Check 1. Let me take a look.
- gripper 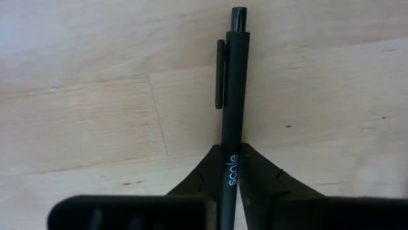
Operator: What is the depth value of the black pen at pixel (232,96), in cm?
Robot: 9.4 centimetres
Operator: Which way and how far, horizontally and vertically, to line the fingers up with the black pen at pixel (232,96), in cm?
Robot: 0.2 centimetres right, 3.2 centimetres up
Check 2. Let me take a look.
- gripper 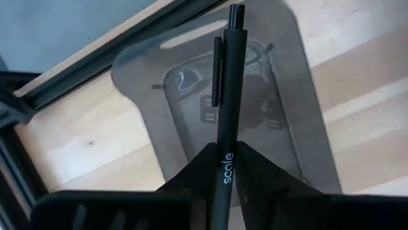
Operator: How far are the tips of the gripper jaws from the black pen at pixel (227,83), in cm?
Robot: 3.8 centimetres
